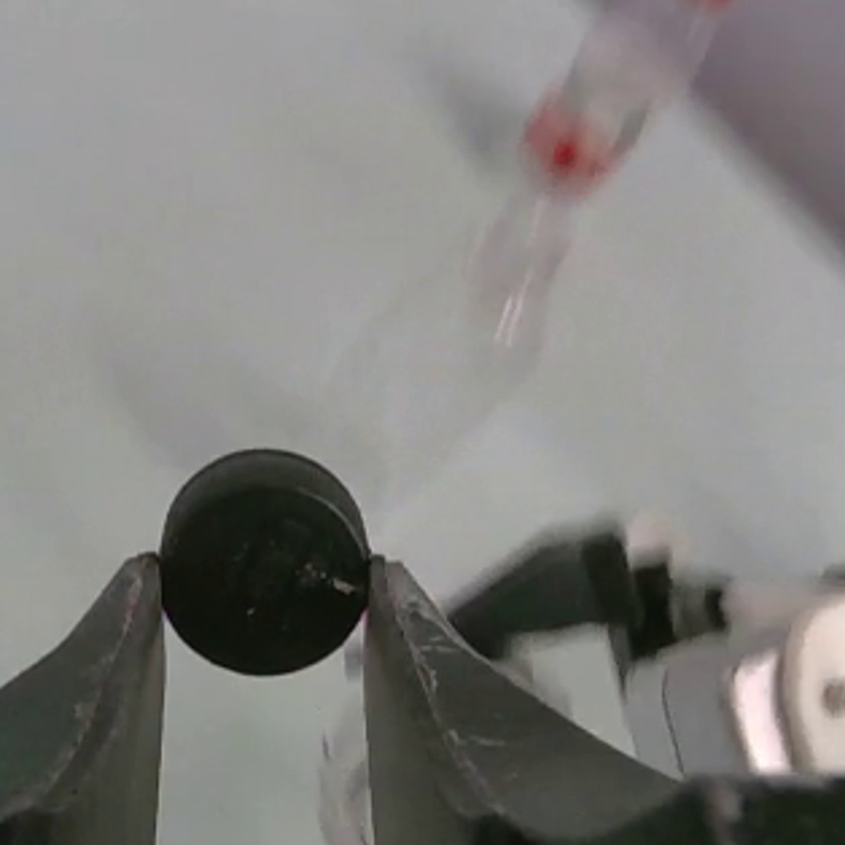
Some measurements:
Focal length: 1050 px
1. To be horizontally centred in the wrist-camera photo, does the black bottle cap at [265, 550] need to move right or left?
right
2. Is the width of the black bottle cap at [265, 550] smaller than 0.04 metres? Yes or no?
yes
